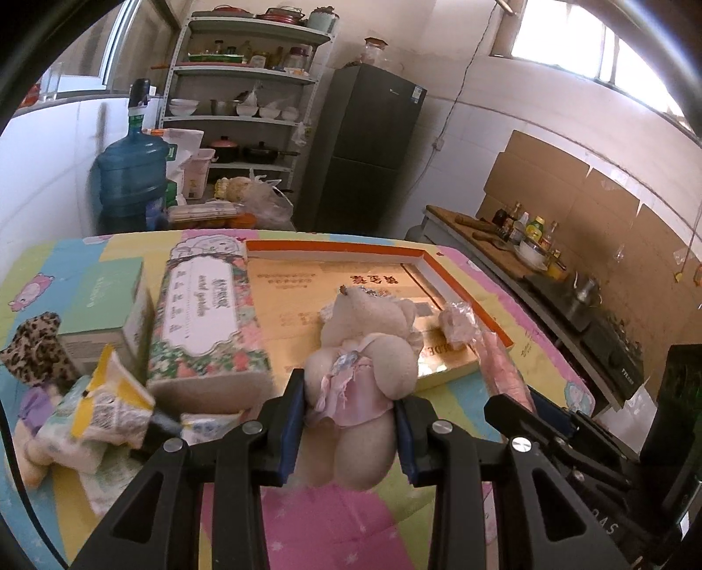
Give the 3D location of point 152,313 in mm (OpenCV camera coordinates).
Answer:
(-182, 6, 203)

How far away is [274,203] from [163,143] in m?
0.483

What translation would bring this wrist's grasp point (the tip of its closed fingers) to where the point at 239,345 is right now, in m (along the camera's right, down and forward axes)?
(-0.070, -0.010, 0.032)

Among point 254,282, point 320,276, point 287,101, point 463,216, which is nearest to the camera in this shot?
point 254,282

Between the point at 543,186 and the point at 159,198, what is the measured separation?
1.750 m

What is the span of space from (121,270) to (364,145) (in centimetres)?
182.5

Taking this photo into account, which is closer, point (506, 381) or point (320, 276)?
point (506, 381)

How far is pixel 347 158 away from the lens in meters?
1.640

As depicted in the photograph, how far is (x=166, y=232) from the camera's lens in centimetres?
33.6

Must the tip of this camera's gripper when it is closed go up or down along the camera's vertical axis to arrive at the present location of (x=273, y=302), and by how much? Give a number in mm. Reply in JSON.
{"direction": "up", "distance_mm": 39}

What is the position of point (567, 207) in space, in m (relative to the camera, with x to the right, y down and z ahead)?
(1.129, -0.514, 0.968)

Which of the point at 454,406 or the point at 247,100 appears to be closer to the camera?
the point at 454,406

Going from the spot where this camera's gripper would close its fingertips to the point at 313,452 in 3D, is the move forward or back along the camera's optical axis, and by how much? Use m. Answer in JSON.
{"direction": "back", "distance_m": 0.040}

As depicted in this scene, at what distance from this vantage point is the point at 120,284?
15.3cm

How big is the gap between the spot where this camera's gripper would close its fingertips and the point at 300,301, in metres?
0.179

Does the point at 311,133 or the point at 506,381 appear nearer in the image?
the point at 506,381

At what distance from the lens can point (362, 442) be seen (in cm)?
8.0

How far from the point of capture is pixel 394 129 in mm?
1565

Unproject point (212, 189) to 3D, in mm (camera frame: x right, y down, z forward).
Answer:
(-745, -648, 1244)

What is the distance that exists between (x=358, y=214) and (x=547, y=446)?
2.065 metres

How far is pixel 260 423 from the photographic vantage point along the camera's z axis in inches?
3.15

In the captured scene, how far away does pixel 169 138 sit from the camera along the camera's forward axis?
77.5 centimetres

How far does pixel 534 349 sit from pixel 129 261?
54.6 cm

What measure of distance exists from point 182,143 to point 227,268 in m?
1.092

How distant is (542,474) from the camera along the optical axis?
49 millimetres

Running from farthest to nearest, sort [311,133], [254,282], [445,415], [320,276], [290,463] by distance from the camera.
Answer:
[311,133]
[320,276]
[254,282]
[445,415]
[290,463]

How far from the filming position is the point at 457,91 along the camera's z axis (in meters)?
1.369
